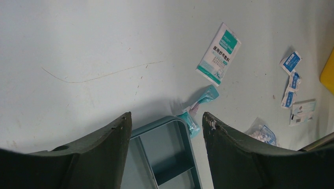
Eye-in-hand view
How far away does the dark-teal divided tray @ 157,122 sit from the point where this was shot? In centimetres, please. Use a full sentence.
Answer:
The depth of the dark-teal divided tray @ 157,122 is 27.6 cm.
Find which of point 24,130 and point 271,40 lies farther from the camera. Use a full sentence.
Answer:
In this photo, of point 24,130 and point 271,40, the more distant one is point 271,40.
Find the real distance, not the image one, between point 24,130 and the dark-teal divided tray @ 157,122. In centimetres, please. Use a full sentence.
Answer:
In the real scene, point 24,130 and the dark-teal divided tray @ 157,122 are separated by 18.2 cm, point to point.
